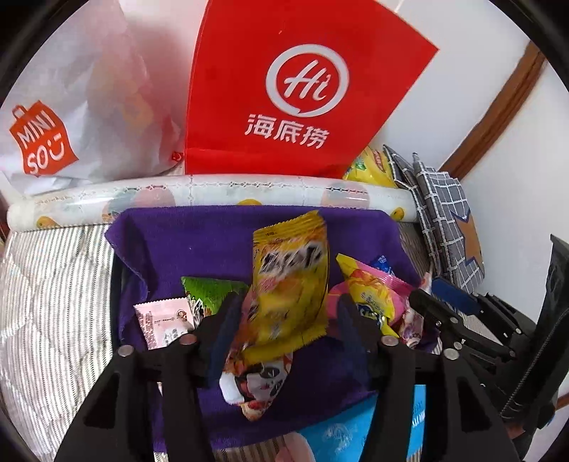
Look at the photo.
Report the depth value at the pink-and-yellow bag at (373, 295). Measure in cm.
18.2

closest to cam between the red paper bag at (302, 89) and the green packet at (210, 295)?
green packet

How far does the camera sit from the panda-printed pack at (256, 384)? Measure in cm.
11.7

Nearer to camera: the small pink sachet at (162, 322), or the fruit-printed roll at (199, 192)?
small pink sachet

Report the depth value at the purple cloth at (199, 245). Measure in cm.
21.0

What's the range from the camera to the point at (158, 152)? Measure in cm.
21.5

